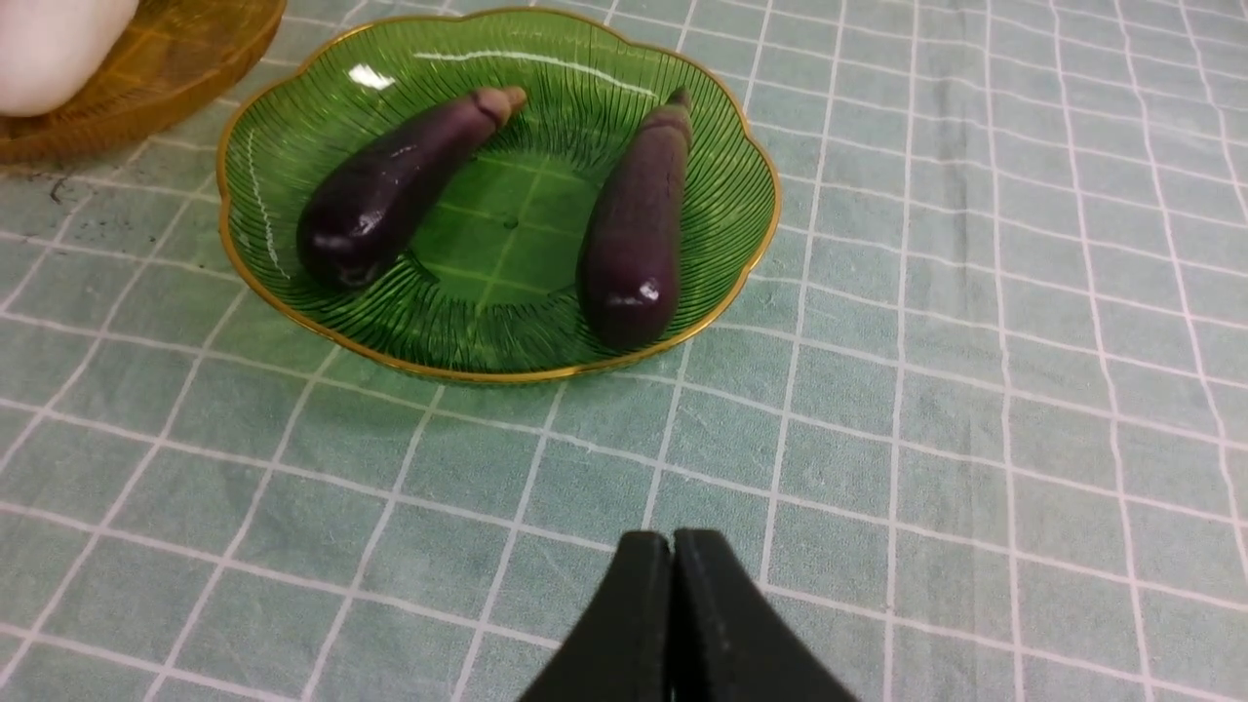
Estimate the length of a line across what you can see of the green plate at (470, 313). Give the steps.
Physical span ≈ 24.7 cm
Edge pixels: (222, 218), (777, 176)
Span in the image = √((777 - 222)² + (218 - 176)²) = 557 px
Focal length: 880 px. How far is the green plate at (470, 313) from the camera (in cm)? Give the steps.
Depth = focal length · physical span / span in the image = 880 · 24.7 / 557 = 39.0 cm
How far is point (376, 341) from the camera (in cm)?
37.2
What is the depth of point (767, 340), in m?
0.403
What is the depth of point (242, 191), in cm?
38.7
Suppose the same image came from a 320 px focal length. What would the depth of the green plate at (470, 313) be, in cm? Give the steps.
Depth = focal length · physical span / span in the image = 320 · 24.7 / 557 = 14.2 cm
